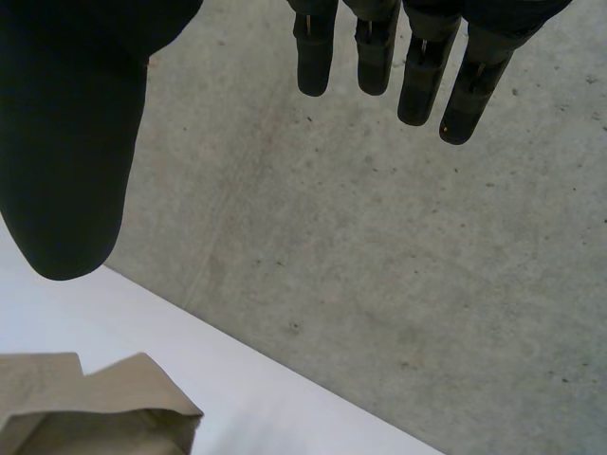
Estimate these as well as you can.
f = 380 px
Along the camera's viewing axis, the spot at (576,404) is 597 millimetres out.
In camera coordinates, the spot at (560,191) has a depth of 586 millimetres.
Depth comparison of the spot at (211,148) and the spot at (554,156): the farther is the spot at (211,148).
Between the spot at (226,269) and the spot at (517,105), the more distant from the lens is the spot at (226,269).
The spot at (506,172) lies at roughly 601 millimetres from the camera.
In the real scene, the spot at (560,191) and the spot at (517,105) are separated by 151 millimetres, point to point.
In the real scene, the spot at (226,269) and the spot at (554,156) are separated by 586 millimetres, point to point.
